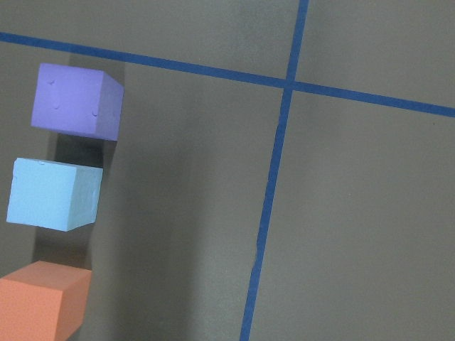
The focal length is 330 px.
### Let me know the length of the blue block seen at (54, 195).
8.4 cm

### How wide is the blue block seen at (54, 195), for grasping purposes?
5.9 cm

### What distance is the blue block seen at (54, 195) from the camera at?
29.5 cm

